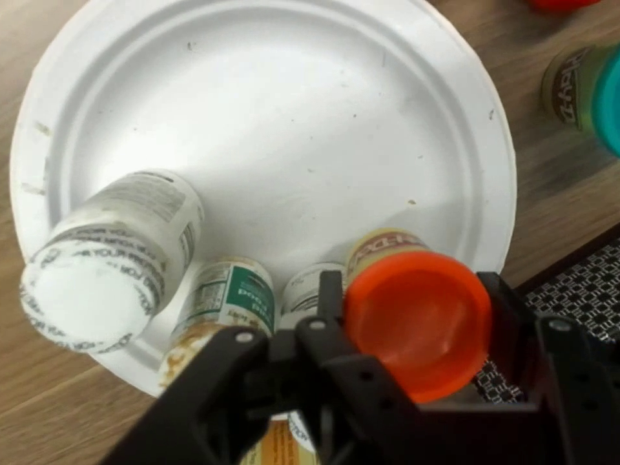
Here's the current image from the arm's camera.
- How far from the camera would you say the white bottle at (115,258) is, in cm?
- 14.2 centimetres
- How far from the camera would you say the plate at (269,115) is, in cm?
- 21.1 centimetres
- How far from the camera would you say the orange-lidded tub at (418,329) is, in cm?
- 15.0 centimetres
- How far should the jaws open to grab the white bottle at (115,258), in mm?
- 43 millimetres
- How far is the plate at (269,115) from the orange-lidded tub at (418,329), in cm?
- 11.6 centimetres
